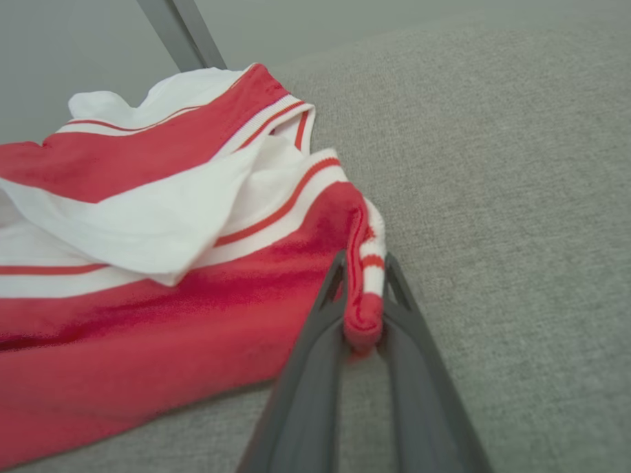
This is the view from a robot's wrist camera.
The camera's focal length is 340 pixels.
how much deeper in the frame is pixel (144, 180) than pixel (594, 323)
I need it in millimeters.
92
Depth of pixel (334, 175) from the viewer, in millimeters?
111
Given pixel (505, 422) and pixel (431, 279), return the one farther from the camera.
pixel (431, 279)
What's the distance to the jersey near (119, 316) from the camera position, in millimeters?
124
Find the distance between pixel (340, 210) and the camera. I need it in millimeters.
107
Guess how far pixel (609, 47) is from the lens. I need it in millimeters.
167
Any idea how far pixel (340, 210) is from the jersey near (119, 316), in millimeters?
86
